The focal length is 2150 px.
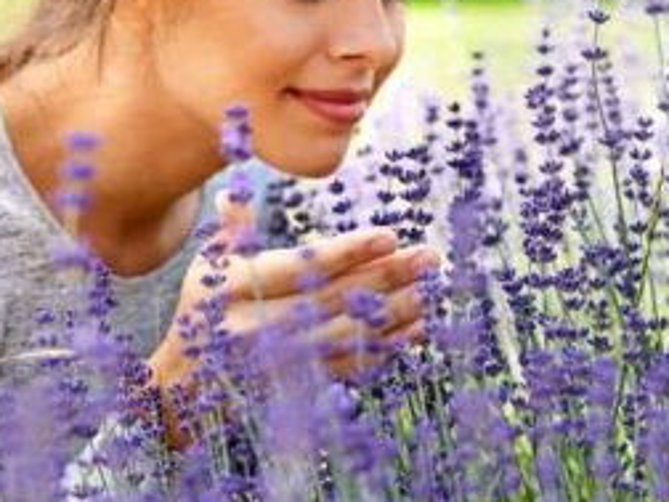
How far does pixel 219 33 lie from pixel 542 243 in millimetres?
479

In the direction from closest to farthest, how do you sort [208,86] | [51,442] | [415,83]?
[51,442] < [208,86] < [415,83]

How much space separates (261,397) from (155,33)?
725 mm

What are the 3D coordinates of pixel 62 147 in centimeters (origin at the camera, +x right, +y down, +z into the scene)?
(-34, -13, 270)

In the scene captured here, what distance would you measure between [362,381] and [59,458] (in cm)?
37

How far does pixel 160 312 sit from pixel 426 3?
895 cm

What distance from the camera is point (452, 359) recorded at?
1976 millimetres

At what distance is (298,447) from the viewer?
5.15 ft

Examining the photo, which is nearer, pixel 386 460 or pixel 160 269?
pixel 386 460

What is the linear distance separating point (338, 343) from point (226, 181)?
100 cm

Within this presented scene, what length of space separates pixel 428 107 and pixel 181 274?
0.47 meters

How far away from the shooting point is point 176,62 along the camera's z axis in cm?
249

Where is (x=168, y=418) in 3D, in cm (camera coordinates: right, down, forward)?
(-17, 17, 225)

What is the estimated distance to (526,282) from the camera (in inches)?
82.7

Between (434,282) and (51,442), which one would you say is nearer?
(51,442)

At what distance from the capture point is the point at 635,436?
202 centimetres

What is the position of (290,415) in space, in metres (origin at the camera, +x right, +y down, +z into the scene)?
(-0.03, 0.12, 1.57)

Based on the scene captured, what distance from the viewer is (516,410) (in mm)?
2066

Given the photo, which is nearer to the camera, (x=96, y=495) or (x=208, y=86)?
(x=96, y=495)

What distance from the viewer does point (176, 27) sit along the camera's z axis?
248 centimetres

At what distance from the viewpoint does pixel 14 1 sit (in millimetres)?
3070

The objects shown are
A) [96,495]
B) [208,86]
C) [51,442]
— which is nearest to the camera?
[51,442]

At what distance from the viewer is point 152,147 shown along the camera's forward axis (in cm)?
266
